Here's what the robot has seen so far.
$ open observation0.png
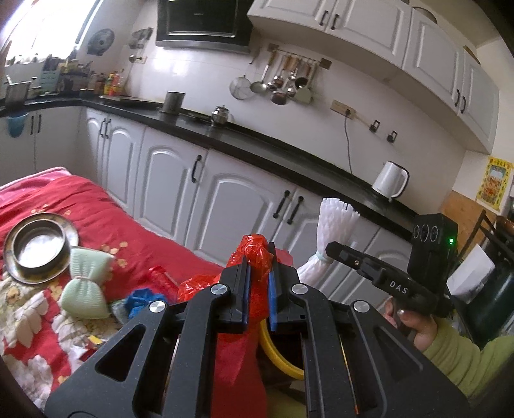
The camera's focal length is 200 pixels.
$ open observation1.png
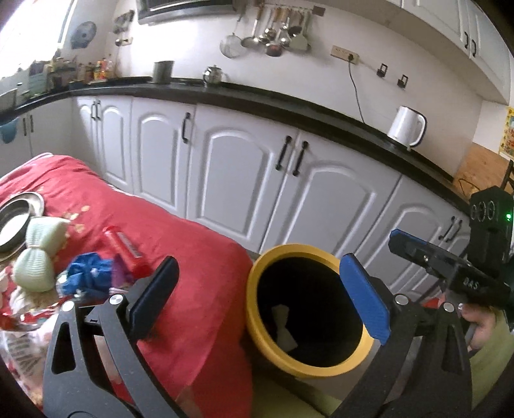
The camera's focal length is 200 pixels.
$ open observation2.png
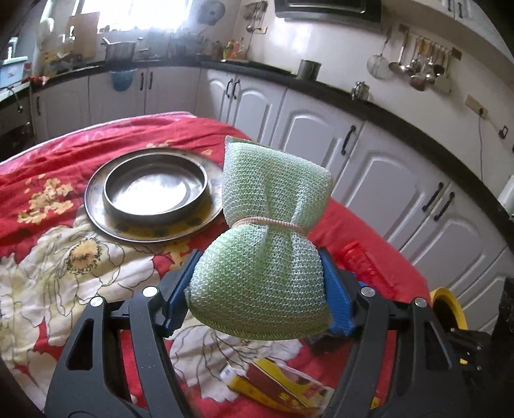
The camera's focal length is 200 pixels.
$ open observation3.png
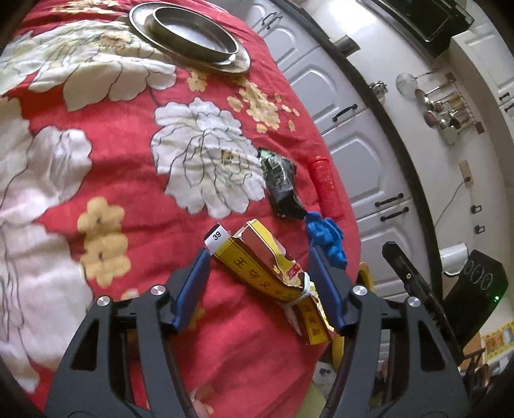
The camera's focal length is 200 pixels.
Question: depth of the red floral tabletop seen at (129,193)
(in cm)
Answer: 9.6

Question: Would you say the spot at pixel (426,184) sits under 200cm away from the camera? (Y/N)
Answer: Y

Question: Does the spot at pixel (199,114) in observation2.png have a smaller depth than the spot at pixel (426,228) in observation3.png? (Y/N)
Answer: N

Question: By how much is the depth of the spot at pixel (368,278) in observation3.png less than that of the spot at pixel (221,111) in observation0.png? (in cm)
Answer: 71.4

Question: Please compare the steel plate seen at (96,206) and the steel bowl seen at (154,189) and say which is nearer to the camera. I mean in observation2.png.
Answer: steel plate

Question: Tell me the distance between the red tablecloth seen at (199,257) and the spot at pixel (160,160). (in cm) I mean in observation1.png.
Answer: 74.9

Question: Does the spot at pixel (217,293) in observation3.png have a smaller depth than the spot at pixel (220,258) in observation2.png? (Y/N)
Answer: N

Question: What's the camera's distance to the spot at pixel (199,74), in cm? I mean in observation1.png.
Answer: 112.4

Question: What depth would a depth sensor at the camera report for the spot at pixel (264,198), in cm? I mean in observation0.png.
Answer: 81.3

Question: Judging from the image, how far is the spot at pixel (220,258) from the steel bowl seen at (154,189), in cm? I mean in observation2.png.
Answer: 19.8

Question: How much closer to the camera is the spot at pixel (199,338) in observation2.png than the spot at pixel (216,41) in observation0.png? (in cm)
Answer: 89.8

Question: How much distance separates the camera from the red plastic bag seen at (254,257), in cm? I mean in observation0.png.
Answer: 10.9

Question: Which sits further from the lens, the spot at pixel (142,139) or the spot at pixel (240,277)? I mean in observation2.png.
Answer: spot at pixel (142,139)

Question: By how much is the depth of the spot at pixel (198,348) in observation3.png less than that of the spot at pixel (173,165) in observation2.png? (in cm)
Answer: 19.2

